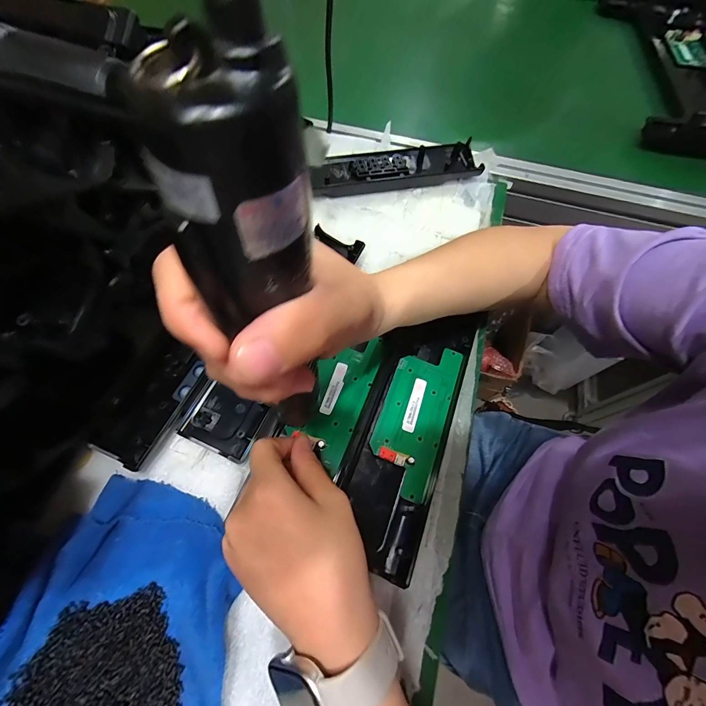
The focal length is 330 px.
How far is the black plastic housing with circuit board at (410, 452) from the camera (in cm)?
28.6
